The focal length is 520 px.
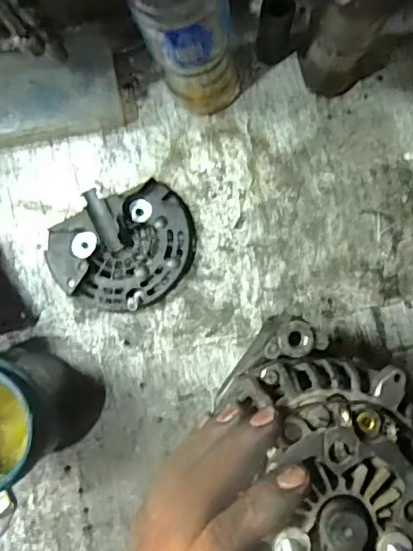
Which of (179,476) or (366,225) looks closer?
(179,476)

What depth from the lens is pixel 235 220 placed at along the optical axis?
453 millimetres

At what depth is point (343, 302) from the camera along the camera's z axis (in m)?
0.45

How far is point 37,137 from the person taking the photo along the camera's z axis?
45.9cm

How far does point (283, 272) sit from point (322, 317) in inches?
2.06

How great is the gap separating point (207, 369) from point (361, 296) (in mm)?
149

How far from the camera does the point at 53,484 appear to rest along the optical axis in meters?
0.45

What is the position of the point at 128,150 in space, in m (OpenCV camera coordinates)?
(-0.069, -0.111, 0.459)

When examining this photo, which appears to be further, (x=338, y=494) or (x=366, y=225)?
(x=366, y=225)

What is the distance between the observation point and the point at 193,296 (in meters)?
0.45

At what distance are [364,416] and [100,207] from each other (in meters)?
0.26

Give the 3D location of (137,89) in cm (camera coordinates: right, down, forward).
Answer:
(-6.2, -16.7, 46.1)

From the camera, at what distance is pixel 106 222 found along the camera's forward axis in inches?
16.76

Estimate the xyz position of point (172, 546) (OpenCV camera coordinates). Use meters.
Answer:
(-0.017, 0.135, 0.267)

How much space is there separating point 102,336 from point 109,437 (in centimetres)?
8.5

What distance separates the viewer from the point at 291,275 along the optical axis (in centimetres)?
44.9

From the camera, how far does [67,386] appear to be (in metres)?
0.45

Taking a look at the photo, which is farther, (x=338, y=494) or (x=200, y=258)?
(x=200, y=258)

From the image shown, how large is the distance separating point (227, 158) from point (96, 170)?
11.6 centimetres

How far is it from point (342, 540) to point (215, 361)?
0.677 feet

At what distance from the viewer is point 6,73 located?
0.45 meters
